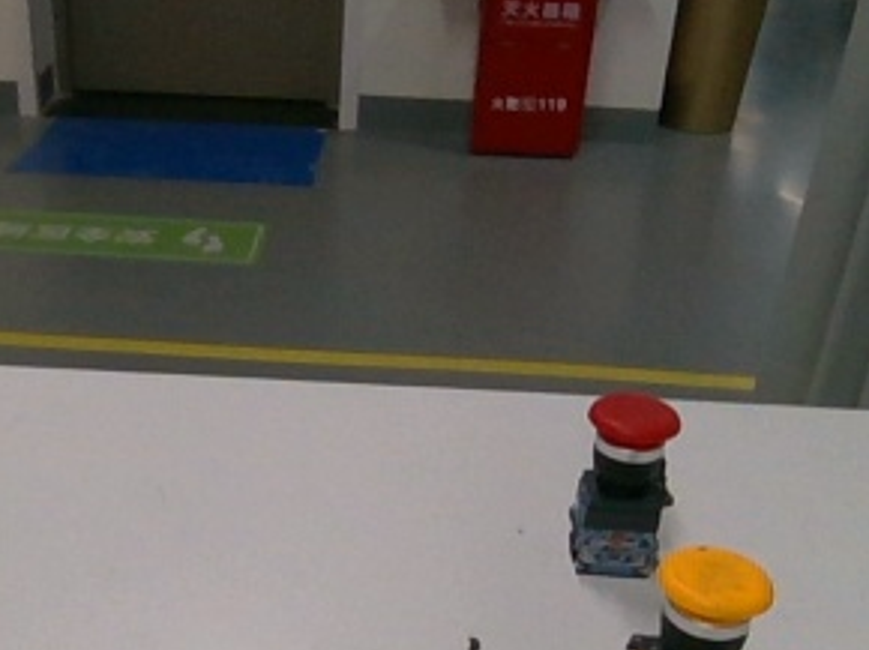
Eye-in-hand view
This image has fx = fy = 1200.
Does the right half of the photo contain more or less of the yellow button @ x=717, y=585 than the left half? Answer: more
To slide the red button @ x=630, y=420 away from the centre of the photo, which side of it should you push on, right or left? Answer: left
